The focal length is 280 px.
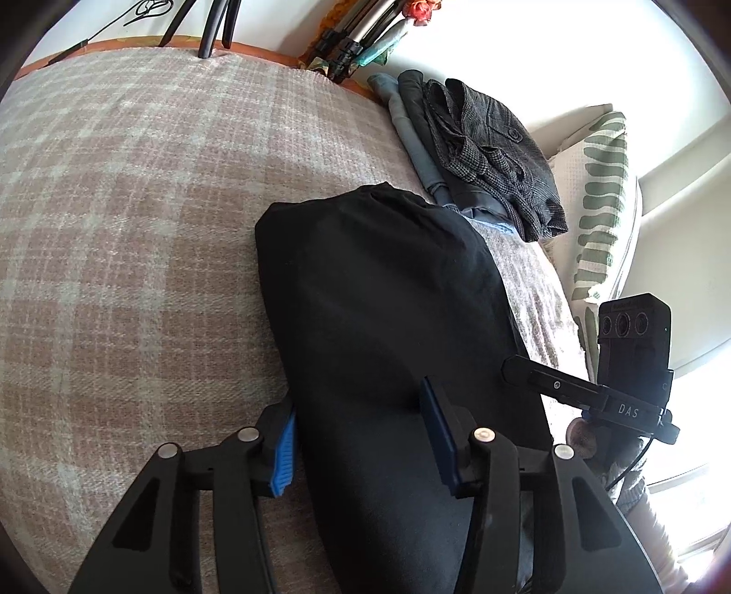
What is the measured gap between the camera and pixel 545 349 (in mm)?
299

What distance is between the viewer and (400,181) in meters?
0.251

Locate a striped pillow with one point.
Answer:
[602, 201]

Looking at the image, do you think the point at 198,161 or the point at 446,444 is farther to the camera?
the point at 198,161

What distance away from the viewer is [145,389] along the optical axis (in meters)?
0.084

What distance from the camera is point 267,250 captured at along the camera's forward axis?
121mm

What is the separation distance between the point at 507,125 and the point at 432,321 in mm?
390

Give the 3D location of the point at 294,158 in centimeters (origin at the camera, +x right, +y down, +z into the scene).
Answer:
(-5.2, -11.2, 18.3)

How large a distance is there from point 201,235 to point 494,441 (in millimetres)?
153

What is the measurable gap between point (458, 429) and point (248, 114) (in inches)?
9.92

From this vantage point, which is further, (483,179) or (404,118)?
(404,118)

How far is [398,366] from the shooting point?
12.0 centimetres

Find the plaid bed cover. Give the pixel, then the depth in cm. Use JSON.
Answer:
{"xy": [136, 228], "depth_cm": 10.1}

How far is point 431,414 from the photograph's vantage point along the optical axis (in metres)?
0.097

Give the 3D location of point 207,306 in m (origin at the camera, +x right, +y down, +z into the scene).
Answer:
(-0.071, -0.001, 0.113)

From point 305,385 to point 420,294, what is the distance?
8.1cm

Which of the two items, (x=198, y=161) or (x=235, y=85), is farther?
(x=235, y=85)

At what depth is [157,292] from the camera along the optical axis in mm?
100

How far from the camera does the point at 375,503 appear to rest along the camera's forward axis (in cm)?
8.3
